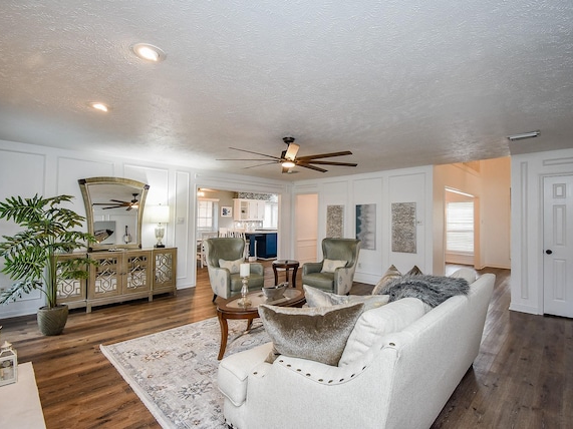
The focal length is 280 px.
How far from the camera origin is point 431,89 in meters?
2.16

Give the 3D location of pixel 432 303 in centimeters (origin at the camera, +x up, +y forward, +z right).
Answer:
(-54, 170, 89)

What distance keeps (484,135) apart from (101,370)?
462 cm

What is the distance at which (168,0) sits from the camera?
1.36 m

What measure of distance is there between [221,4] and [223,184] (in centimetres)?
478

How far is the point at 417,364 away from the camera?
4.03ft

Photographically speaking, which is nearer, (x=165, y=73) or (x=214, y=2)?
(x=214, y=2)

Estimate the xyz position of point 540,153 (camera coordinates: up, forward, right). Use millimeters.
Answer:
(884, 3965, 3700)

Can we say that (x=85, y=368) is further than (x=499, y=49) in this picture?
Yes

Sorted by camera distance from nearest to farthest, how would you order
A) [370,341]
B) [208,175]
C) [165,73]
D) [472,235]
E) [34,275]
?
[370,341], [165,73], [34,275], [208,175], [472,235]

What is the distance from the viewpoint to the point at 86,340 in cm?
320

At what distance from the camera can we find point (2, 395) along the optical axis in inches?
87.7

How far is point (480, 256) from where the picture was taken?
763cm

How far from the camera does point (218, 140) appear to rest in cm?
369

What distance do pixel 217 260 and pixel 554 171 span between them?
203 inches

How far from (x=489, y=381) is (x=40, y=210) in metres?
4.89

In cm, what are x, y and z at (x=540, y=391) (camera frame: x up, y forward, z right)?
(-139, 214, 200)

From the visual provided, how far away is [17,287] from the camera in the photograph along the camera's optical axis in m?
3.32

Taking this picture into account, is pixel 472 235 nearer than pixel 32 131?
No

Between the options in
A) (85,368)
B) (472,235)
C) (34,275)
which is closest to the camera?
(85,368)

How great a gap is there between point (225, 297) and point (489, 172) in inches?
310

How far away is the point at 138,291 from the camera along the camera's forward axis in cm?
461

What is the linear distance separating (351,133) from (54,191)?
4.27 m
